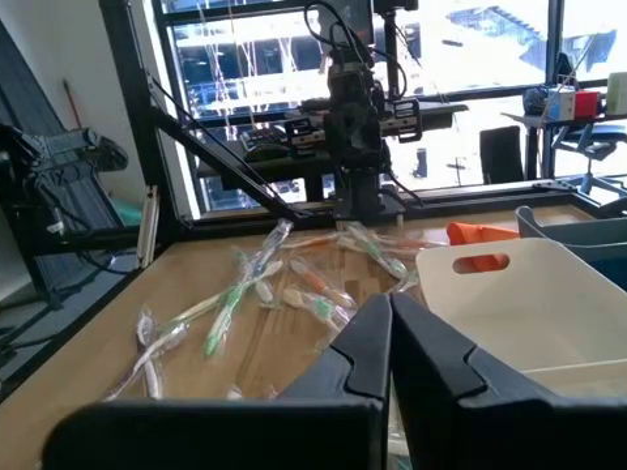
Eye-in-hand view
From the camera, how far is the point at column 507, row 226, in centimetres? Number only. 65.2
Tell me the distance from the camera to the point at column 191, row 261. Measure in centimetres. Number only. 69.5
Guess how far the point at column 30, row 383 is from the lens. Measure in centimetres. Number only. 43.3
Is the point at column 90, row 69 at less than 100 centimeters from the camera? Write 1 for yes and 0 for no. 0
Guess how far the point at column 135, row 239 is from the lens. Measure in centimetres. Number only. 79.2
